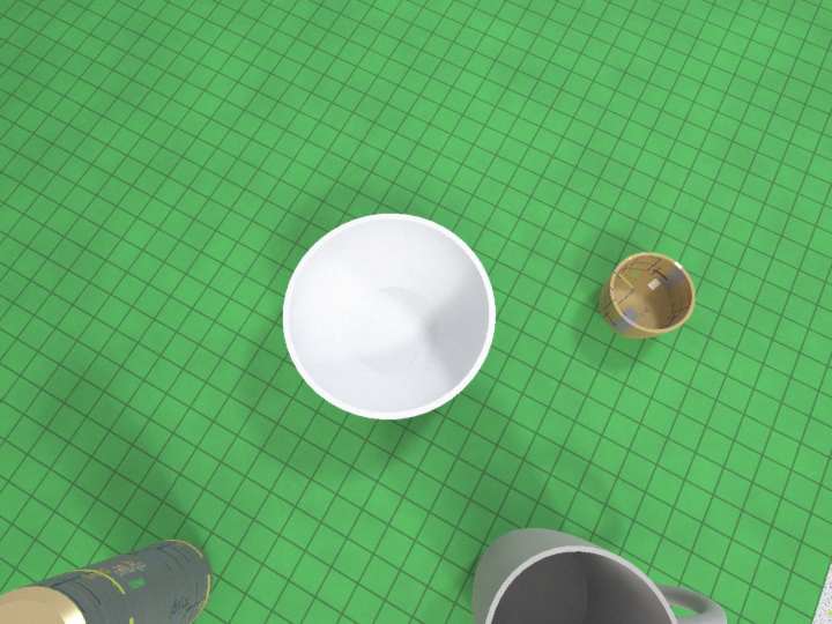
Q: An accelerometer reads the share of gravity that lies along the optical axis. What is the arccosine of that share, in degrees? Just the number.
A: 15
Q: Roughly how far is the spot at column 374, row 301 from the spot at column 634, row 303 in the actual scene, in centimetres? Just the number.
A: 18.3
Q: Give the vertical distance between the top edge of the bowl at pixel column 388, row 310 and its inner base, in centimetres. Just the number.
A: 5.1
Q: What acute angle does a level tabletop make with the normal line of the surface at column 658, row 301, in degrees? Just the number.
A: 90
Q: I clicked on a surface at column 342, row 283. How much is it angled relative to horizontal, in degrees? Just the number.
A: 43
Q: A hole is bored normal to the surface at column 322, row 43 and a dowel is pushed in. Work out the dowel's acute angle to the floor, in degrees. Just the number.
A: 90
